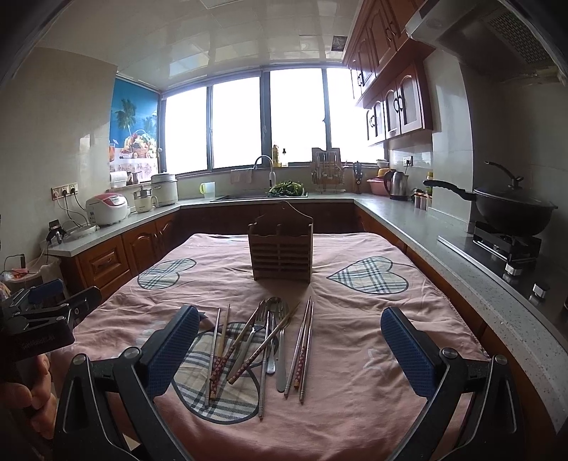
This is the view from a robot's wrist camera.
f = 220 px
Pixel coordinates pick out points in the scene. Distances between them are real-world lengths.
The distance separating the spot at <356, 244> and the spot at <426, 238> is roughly 0.253 m.
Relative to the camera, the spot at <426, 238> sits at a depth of 0.632 m.
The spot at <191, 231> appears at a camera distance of 1.754 m.
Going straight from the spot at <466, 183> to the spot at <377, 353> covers 0.824 m.
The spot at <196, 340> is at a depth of 0.326 m.
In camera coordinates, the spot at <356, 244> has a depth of 0.750 m.
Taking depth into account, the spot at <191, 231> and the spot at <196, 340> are 1.606 m apart.
